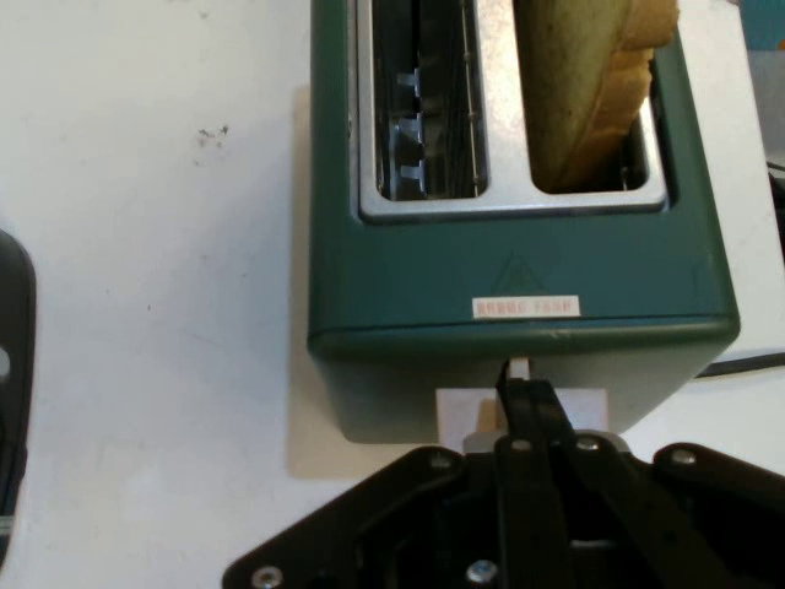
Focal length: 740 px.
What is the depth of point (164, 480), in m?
0.358
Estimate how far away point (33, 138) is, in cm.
43.6
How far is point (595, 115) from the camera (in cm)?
23.2
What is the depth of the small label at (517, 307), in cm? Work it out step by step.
Physical size ≈ 3.0 cm
Opposite edges: (474, 308), (579, 306)
Size in pixels = sqrt((579 - 474)^2 + (308 - 306)^2) = 105 px
Distance = focal length * physical size / size in pixels = 740 * 3.0 / 105 = 21.1 cm
